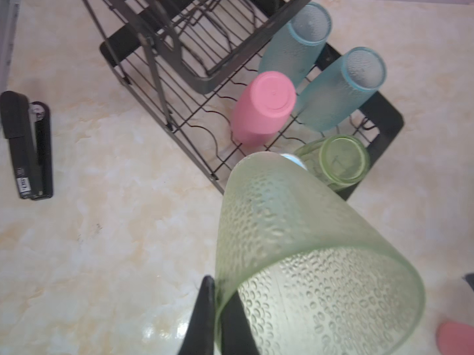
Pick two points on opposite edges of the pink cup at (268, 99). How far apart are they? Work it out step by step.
Physical span ≈ 11.1 cm
Endpoints: (243, 143), (283, 74)
Span in pixels = √((283 − 243)² + (143 − 74)²) = 80 px
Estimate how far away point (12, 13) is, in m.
0.423
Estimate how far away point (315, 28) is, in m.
0.281
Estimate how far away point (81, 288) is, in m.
0.335
